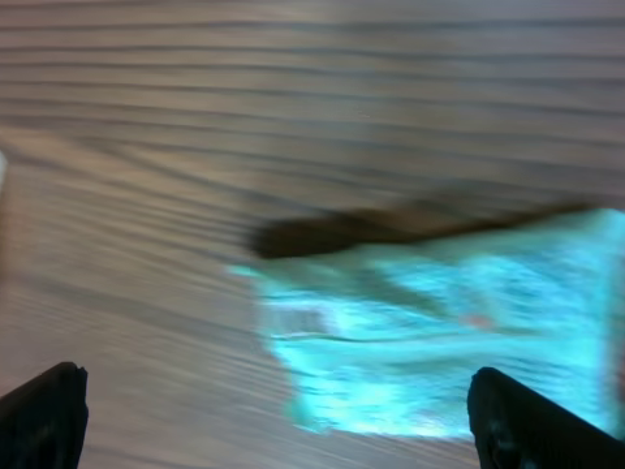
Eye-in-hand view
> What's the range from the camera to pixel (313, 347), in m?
Looks like 0.166m.
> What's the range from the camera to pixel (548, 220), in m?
Looks like 0.147m.
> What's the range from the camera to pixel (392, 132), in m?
Looks like 0.146m.
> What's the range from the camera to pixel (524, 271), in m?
Looks like 0.143m.
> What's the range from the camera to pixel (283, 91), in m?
Looks like 0.148m.
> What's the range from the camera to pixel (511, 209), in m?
Looks like 0.148m.
